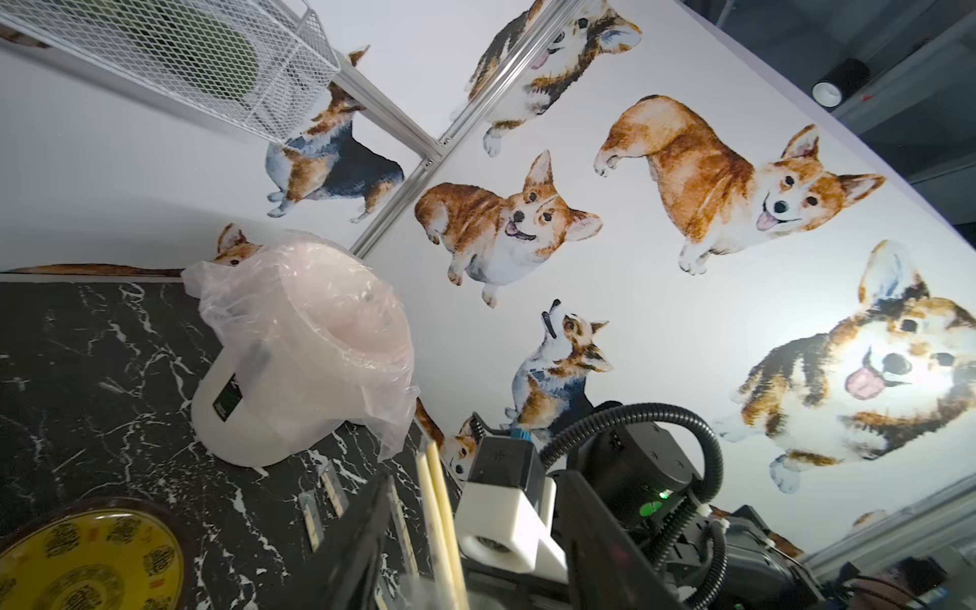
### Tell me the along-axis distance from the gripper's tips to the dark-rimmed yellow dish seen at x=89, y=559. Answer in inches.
4in

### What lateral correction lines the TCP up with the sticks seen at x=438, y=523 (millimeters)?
13mm left

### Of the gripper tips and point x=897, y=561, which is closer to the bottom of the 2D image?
Point x=897, y=561

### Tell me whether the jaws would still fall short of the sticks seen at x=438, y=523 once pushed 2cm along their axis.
No

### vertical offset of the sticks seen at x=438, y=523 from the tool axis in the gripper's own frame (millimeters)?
28mm down

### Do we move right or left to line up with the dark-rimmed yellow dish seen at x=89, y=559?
Left

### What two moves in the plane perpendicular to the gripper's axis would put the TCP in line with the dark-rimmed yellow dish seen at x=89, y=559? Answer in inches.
14in left and 10in down

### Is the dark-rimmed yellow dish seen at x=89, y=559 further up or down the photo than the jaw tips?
Down

